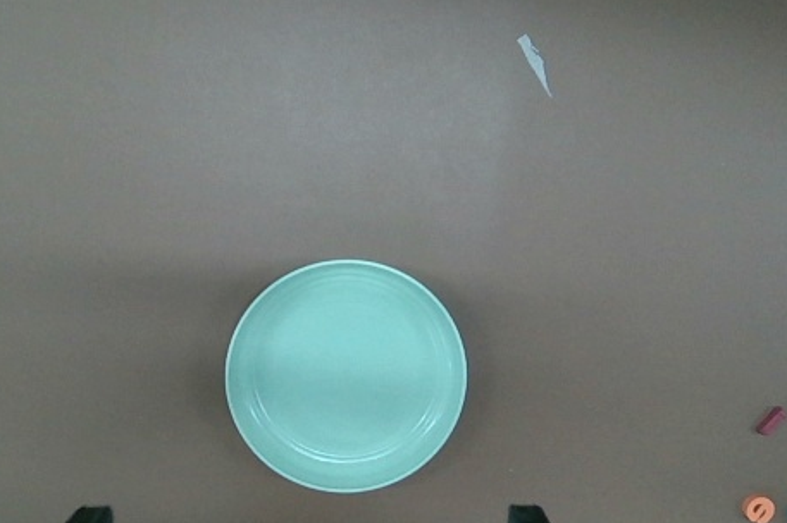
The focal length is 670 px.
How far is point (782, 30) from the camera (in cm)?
54.5
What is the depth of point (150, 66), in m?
0.531
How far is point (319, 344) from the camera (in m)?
0.560
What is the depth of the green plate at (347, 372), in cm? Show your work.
Physical span ≈ 19.6 cm
Edge pixels: (226, 375), (465, 375)
Apparent span = 465 - 226 = 239 px
Distance from the camera = focal length × physical span / apparent span = 670 × 19.6 / 239 = 54.9 cm
